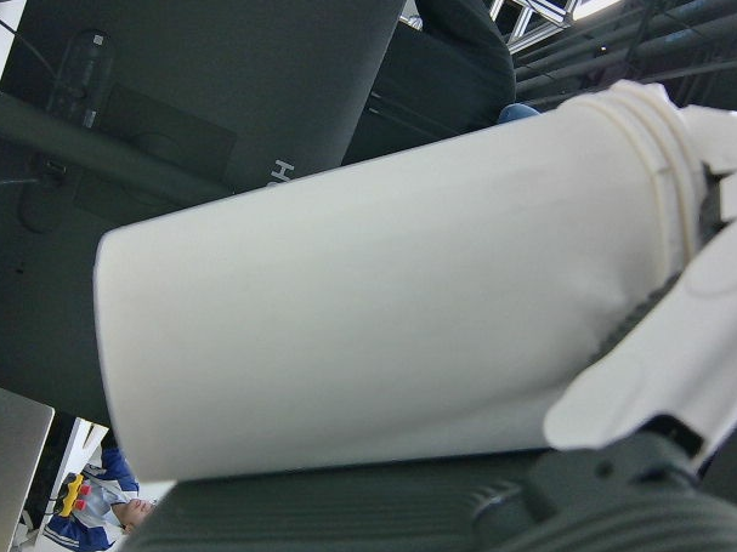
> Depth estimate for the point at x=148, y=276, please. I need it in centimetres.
10.7
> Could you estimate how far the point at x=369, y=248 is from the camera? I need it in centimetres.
10.0
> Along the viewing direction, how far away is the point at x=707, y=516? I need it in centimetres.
6.6
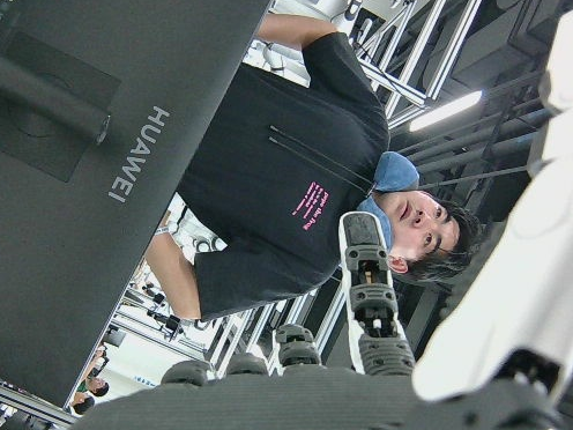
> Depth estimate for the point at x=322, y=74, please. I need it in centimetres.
130.6
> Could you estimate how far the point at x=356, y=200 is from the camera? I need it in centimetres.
123.2
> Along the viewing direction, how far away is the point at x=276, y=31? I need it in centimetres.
132.5
